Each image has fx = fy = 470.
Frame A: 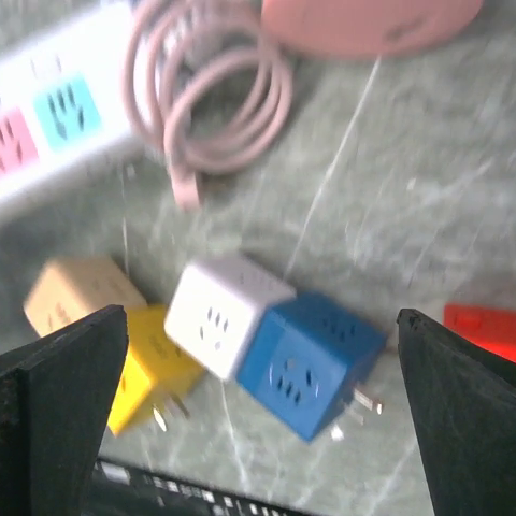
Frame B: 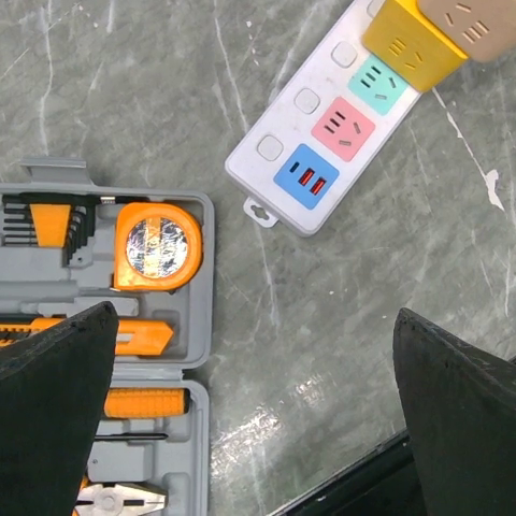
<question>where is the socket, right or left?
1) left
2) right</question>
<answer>2)</answer>
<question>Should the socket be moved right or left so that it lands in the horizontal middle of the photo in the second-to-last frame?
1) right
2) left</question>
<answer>1)</answer>
